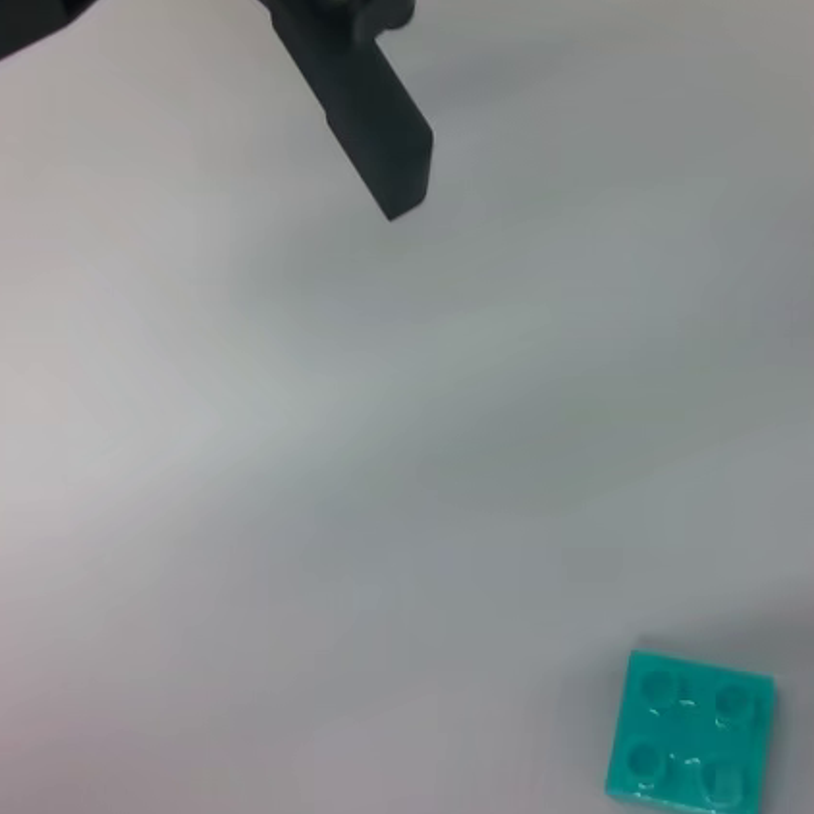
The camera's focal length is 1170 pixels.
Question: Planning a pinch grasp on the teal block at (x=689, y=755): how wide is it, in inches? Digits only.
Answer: 1.2

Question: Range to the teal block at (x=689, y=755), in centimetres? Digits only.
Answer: 24.7

